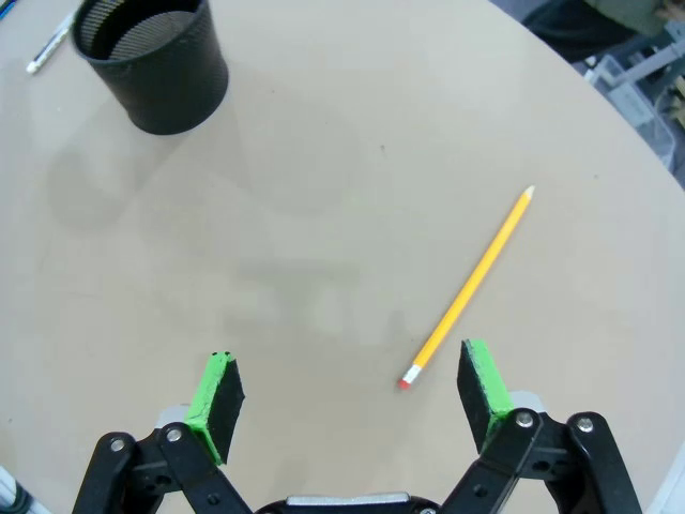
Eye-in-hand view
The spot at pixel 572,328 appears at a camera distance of 274 millimeters.
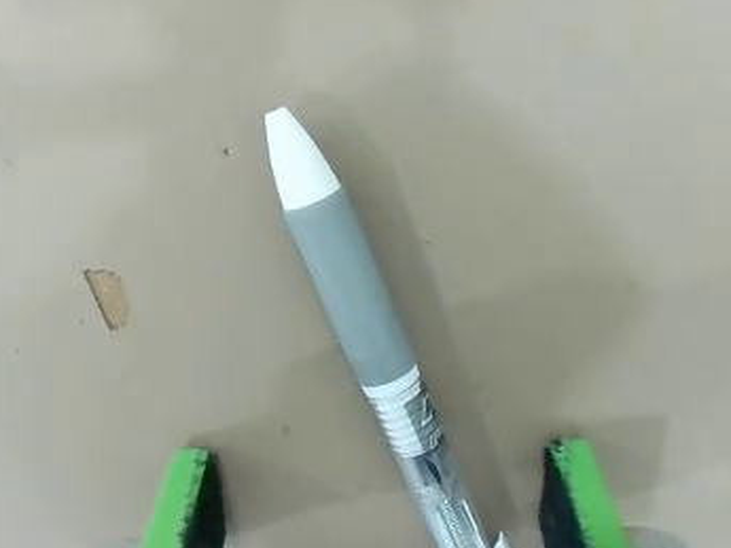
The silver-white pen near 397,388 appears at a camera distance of 136 millimeters.
